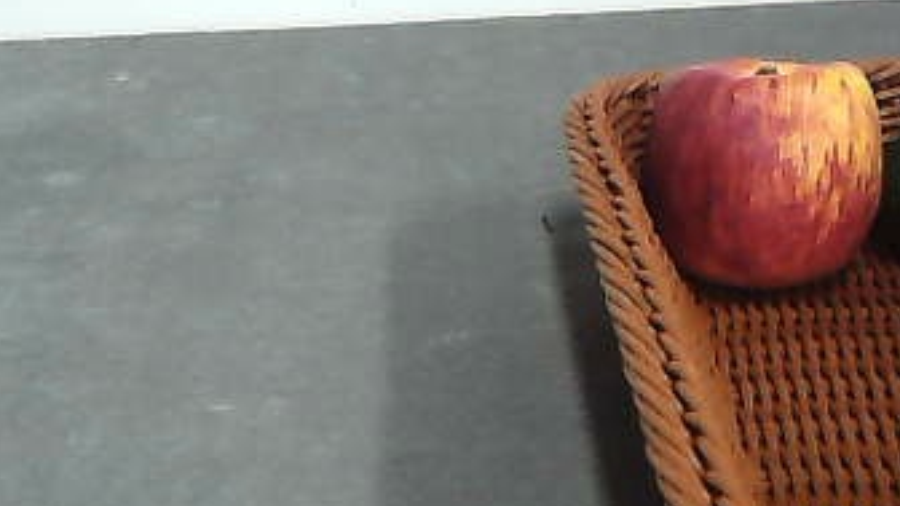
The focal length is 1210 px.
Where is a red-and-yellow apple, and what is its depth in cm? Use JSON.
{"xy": [764, 145], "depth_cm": 35.3}
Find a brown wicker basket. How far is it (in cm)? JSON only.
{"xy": [810, 413], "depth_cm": 33.7}
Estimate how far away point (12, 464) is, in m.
0.360
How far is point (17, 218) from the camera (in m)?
0.511
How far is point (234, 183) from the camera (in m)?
0.529
